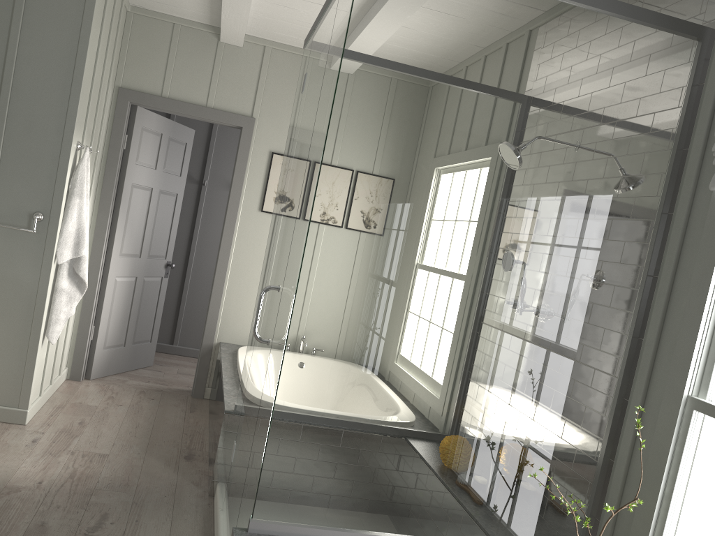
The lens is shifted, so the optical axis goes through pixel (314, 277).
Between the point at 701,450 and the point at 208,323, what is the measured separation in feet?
11.6

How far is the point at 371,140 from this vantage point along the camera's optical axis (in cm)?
192

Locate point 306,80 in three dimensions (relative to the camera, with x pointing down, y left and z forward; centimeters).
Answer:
(-86, 3, 270)

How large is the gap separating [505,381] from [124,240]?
3.45 meters

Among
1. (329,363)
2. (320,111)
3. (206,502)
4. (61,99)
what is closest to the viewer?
(329,363)

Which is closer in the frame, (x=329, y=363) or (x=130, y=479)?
(x=329, y=363)

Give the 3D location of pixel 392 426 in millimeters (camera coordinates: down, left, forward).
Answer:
(488, -257, 2028)

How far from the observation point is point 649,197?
2.09 m

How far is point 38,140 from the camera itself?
3484 millimetres

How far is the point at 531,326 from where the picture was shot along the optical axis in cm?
207

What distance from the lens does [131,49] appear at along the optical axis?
4474mm

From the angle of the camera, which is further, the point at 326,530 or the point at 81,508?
the point at 81,508

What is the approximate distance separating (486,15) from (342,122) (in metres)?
0.57

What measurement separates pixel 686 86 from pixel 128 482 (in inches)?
117

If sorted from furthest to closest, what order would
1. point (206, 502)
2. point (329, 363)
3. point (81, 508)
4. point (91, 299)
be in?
point (91, 299) > point (206, 502) > point (81, 508) > point (329, 363)

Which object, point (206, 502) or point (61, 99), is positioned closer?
point (206, 502)

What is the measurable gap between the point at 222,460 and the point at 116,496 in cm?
53

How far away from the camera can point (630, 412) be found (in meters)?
2.08

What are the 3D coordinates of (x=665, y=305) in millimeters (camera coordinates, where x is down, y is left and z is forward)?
(90, -1148, 2016)

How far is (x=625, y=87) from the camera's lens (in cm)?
204

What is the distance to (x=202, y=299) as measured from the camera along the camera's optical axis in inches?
238

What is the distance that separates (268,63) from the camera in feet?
15.2

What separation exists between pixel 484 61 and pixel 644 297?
969 mm
